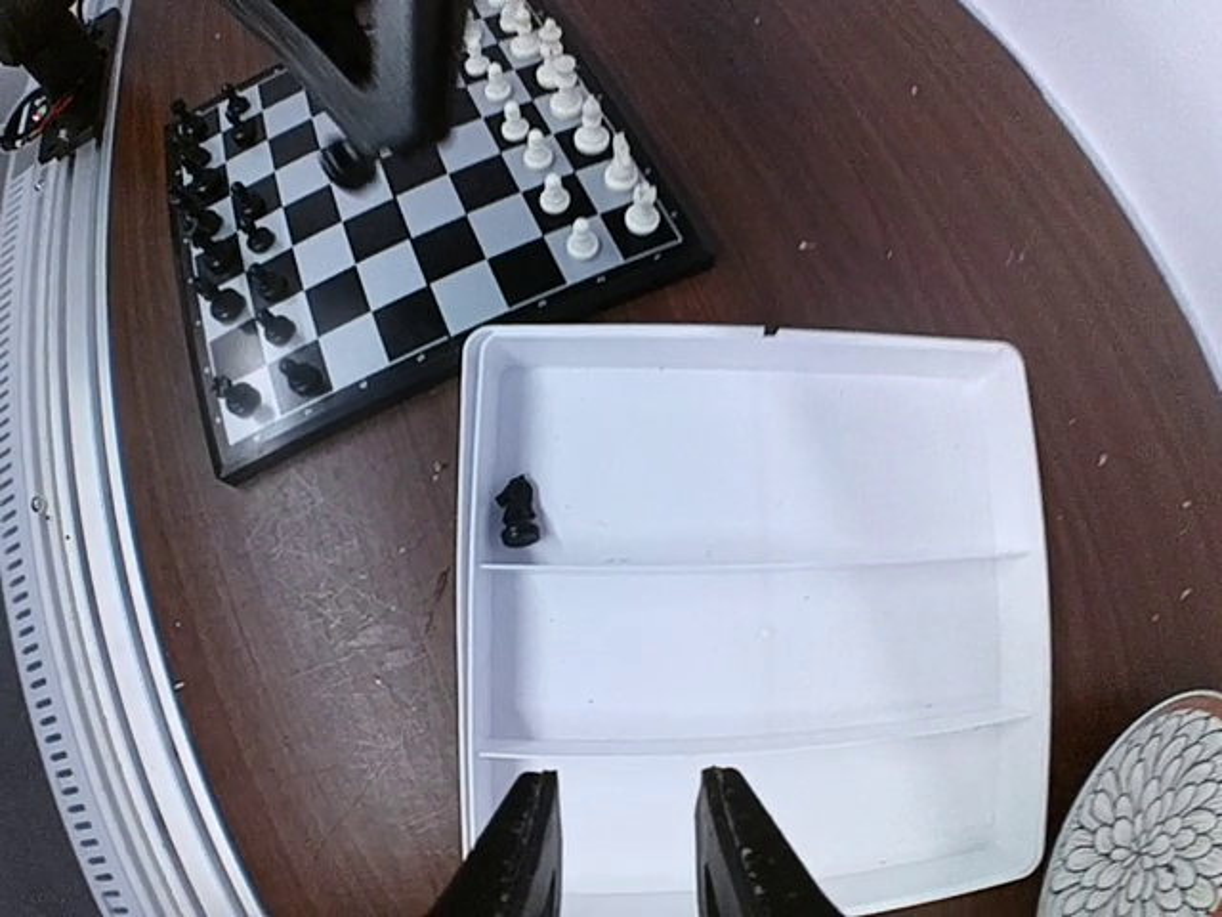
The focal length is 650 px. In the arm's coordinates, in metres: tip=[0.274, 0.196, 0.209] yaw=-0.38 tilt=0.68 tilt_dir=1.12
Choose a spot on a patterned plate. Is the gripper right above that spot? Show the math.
Patterned plate: at (1142, 784)
Where the gripper would land: (608, 689)
Error right in the picture ≈ 0.317 m
Error up in the picture ≈ -0.098 m
Picture right, in the arm's axes = (cos(yaw), sin(yaw)) = (cos(-0.38), sin(-0.38)) = (0.929, -0.371)
Picture up, in the arm's axes = (-sin(yaw), cos(yaw)) = (0.371, 0.929)
Move = error right × picture right + error up × picture up = 0.317 × (0.929, -0.371) + (-0.098) × (0.371, 0.929) = (0.258, -0.209) m
Target = tip + move = (0.274, 0.196) + (0.258, -0.209) = (0.532, -0.013) m
Distance to move = √(0.258² + (-0.209)²) = 0.332 m
Lined up (within 0.02 m)? 0.332 ≥ 0.02, so no
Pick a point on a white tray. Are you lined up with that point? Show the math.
White tray: at (783, 583)
Where the gripper would land: (608, 689)
Error right in the picture ≈ 0.084 m
Error up in the picture ≈ 0.046 m
Picture right, in the arm's axes = (cos(yaw), sin(yaw)) = (cos(-0.38), sin(-0.38)) = (0.929, -0.371)
Picture up, in the arm's axes = (-sin(yaw), cos(yaw)) = (0.371, 0.929)
Move = error right × picture right + error up × picture up = 0.084 × (0.929, -0.371) + 0.046 × (0.371, 0.929) = (0.095, 0.012) m
Target = tip + move = (0.274, 0.196) + (0.095, 0.012) = (0.369, 0.208) m
Distance to move = √(0.095² + 0.012²) = 0.096 m
Lined up (within 0.02 m)? 0.096 ≥ 0.02, so no
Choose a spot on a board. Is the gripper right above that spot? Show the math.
Board: at (396, 266)
Where the gripper would land: (608, 689)
Error right in the picture ≈ -0.108 m
Error up in the picture ≈ 0.208 m
Picture right, in the arm's axes = (cos(yaw), sin(yaw)) = (cos(-0.38), sin(-0.38)) = (0.929, -0.371)
Picture up, in the arm's axes = (-sin(yaw), cos(yaw)) = (0.371, 0.929)
Move = error right × picture right + error up × picture up = -0.108 × (0.929, -0.371) + 0.208 × (0.371, 0.929) = (-0.023, 0.233) m
Target = tip + move = (0.274, 0.196) + (-0.023, 0.233) = (0.251, 0.429) m
Distance to move = √((-0.023)² + 0.233²) = 0.234 m
Lined up (within 0.02 m)? 0.234 ≥ 0.02, so no
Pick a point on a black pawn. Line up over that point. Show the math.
Black pawn: at (226, 304)
Where the gripper would land: (608, 689)
Error right in the picture ≈ -0.205 m
Error up in the picture ≈ 0.190 m
Picture right, in the arm's axes = (cos(yaw), sin(yaw)) = (cos(-0.38), sin(-0.38)) = (0.929, -0.371)
Picture up, in the arm's axes = (-sin(yaw), cos(yaw)) = (0.371, 0.929)
Move = error right × picture right + error up × picture up = -0.205 × (0.929, -0.371) + 0.190 × (0.371, 0.929) = (-0.120, 0.253) m
Target = tip + move = (0.274, 0.196) + (-0.120, 0.253) = (0.154, 0.449) m
Distance to move = √((-0.120)² + 0.253²) = 0.280 m
Lined up before moving (within 0.02 m)? 0.280 ≥ 0.02, so no
